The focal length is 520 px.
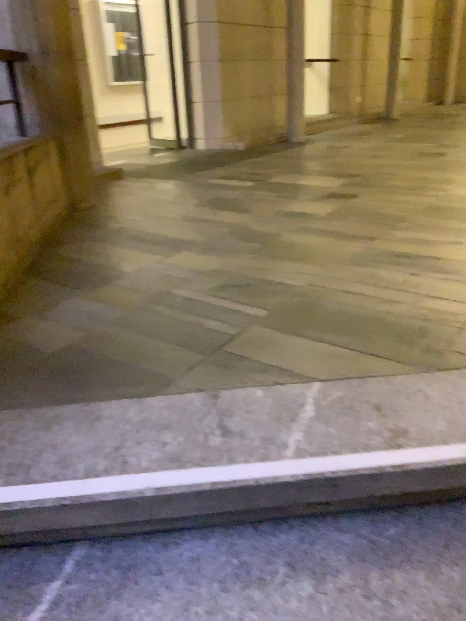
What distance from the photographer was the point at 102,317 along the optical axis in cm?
187

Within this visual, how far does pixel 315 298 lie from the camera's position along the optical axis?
1.94 meters

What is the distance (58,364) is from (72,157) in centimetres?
212

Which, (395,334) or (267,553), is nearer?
(267,553)

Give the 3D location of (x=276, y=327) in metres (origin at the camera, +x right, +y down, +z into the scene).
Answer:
(0.15, 0.08, 1.74)

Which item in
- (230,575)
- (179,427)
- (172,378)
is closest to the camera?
(230,575)

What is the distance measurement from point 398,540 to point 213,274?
4.42 ft

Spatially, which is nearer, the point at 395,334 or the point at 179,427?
the point at 179,427

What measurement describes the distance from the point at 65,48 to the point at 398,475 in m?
3.13

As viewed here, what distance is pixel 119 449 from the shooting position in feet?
3.96

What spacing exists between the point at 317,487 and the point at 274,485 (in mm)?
99

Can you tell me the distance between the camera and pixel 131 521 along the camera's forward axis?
1123 millimetres

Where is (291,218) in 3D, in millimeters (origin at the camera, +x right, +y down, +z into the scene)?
(344, -496, 3020)

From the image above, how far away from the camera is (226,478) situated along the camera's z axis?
3.62 ft

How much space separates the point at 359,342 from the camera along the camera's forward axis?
1.61 m

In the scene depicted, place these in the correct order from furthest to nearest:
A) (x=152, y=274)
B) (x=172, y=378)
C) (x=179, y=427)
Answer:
1. (x=152, y=274)
2. (x=172, y=378)
3. (x=179, y=427)

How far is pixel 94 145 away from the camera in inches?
175

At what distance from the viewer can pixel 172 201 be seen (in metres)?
3.50

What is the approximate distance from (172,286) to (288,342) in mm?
666

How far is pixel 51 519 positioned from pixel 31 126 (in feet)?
8.87

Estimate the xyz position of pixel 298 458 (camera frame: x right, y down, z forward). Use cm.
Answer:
(15, 34, 115)

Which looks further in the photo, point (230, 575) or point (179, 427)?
point (179, 427)

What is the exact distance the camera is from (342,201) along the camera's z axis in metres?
3.35
